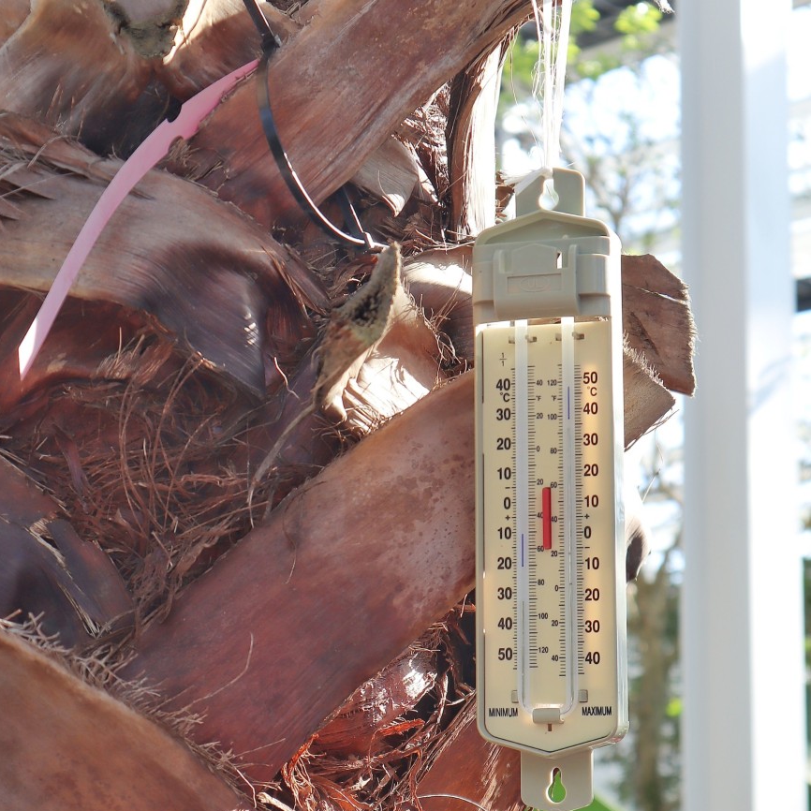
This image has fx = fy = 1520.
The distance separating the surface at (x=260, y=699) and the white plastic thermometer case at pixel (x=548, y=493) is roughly 13.0 centimetres.
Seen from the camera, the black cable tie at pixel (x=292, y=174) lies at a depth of 55.6 centimetres.
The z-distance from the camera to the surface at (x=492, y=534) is 53.9 centimetres.
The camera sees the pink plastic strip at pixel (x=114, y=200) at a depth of 53.2 centimetres.
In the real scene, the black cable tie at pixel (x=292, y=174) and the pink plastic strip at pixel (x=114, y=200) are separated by 6.7 centimetres, point to point.
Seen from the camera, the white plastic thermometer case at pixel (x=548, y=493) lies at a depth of 55.7 centimetres.
